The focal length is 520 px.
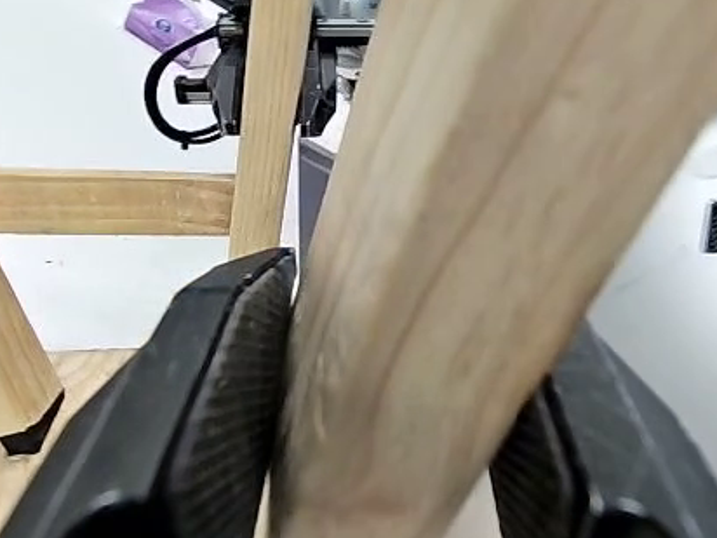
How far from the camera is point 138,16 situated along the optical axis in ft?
2.430

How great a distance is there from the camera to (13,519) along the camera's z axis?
0.065 m

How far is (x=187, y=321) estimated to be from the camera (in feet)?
0.229

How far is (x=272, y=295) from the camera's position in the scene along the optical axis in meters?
0.076
